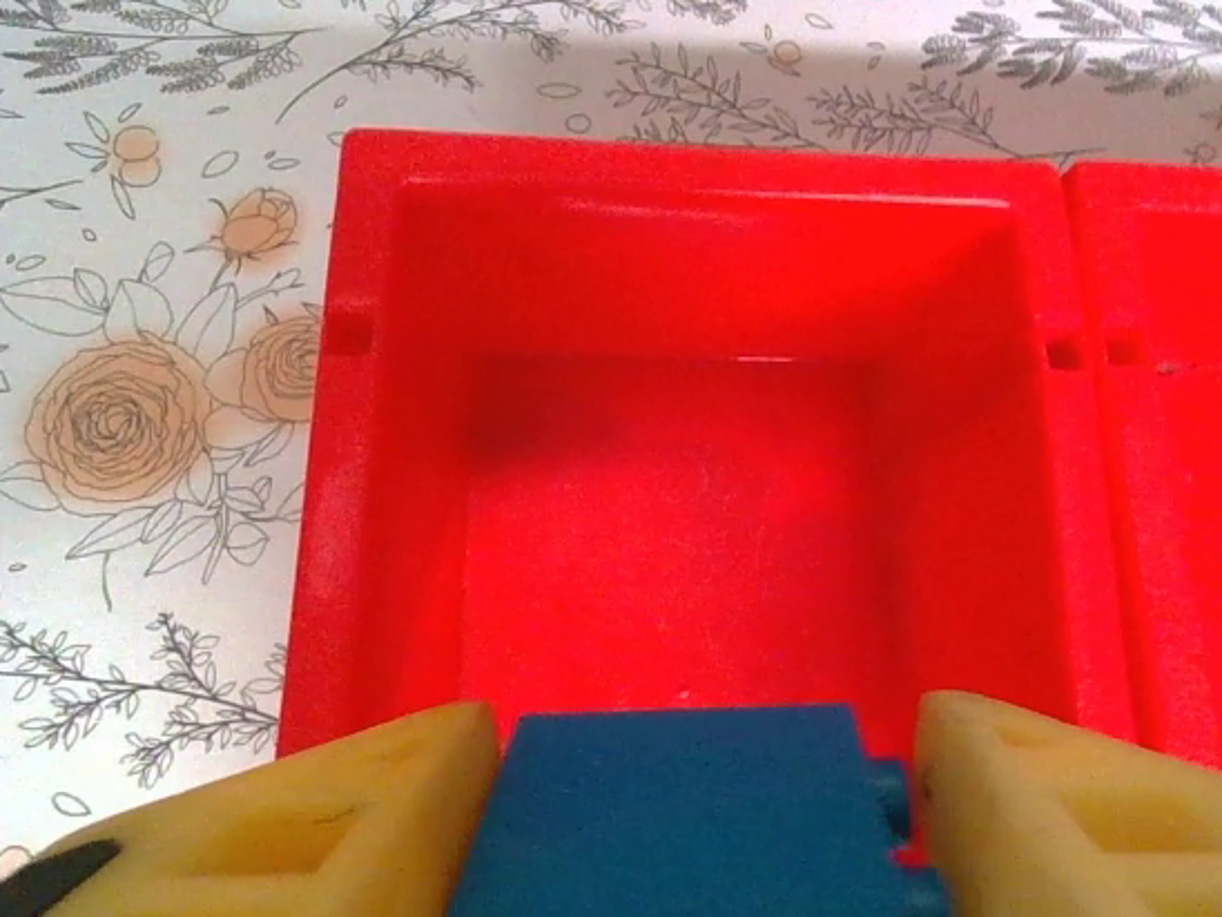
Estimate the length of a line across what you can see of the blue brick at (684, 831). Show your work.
Actual size ~ 4.1 cm
Edge pixels: (478, 831), (910, 831)
Size in the image = 910 - 478 = 432 px
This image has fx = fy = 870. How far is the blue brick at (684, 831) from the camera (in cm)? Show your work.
Distance from the camera = focal length * actual size / size in the image = 870 * 4.1 / 432 = 8.3 cm
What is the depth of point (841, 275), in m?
0.16
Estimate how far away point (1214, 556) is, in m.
0.21
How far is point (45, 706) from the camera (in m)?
0.18
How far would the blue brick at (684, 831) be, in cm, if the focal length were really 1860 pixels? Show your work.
Distance from the camera = focal length * actual size / size in the image = 1860 * 4.1 / 432 = 17.7 cm
